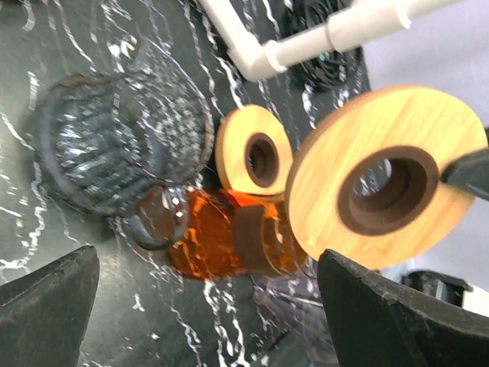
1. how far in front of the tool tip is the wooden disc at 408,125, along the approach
74 mm
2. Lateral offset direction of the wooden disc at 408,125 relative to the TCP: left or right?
right
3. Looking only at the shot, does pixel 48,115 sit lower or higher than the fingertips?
higher
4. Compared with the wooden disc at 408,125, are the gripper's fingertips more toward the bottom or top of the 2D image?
bottom
